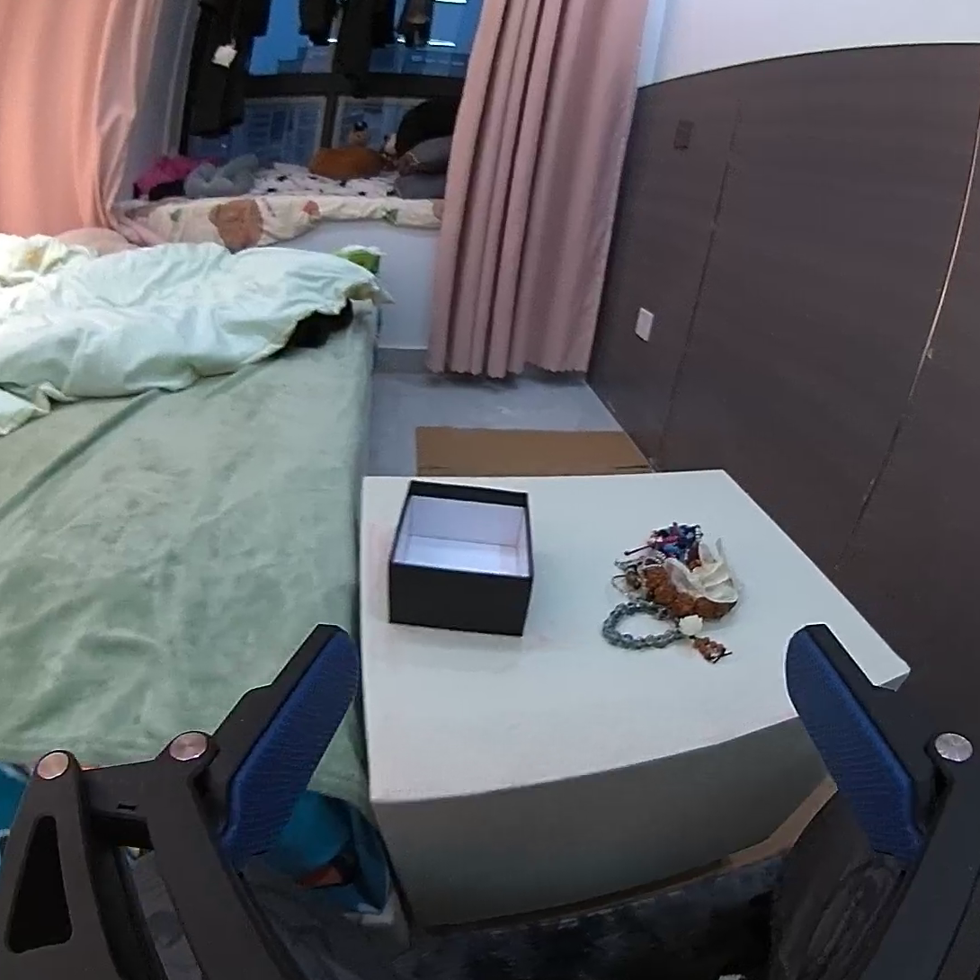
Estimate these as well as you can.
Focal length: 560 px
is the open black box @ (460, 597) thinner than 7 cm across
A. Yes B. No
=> B
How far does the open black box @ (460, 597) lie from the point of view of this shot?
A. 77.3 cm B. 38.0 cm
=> B
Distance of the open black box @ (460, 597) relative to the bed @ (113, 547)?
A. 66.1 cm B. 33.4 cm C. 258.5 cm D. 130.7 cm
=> B
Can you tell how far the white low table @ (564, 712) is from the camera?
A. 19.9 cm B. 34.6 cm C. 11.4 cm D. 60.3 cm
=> B
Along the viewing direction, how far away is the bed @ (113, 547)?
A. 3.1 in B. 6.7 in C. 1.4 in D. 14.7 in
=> D
